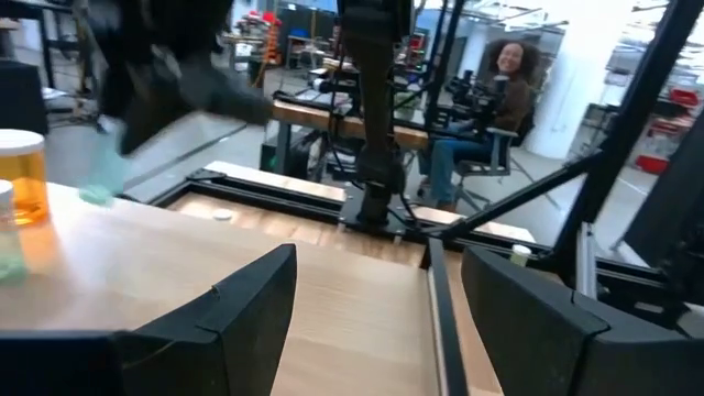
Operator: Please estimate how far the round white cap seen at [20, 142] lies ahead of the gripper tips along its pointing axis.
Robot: 6.5 in forward.
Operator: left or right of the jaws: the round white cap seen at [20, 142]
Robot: My answer: left.
